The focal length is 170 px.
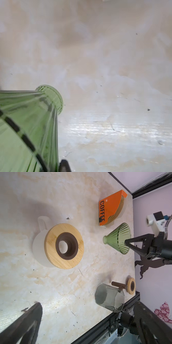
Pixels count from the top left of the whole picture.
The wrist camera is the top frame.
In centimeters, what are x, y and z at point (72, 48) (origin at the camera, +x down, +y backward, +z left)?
(-4.4, -20.9, 1.8)

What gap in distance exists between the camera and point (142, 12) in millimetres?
175

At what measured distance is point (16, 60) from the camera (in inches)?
9.52

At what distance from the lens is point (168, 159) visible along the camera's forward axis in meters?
0.22

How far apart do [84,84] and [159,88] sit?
0.263ft

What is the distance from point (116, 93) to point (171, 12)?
9.2 centimetres

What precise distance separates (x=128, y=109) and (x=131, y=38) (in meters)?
0.08

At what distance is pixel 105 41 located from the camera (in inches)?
7.66

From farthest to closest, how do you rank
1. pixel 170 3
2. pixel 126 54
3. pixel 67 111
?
pixel 67 111 → pixel 126 54 → pixel 170 3

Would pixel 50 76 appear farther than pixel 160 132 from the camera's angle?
Yes

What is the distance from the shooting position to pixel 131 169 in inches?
9.36

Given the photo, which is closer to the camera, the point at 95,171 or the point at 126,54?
the point at 126,54

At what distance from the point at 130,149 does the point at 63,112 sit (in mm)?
93

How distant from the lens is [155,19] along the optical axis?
0.571 feet

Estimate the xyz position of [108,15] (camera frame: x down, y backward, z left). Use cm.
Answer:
(-7.1, -18.5, -2.2)

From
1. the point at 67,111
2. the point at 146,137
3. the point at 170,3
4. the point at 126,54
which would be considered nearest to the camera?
the point at 170,3

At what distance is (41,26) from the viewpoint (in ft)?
0.69

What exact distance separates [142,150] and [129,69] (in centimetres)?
9.3

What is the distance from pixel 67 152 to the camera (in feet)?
0.87

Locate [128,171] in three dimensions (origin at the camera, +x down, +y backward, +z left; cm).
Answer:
(10.0, -24.0, -5.0)

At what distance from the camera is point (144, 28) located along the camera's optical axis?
0.588 feet

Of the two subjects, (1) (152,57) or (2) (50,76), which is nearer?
(1) (152,57)

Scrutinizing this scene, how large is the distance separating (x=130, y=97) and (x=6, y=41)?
18.5 cm
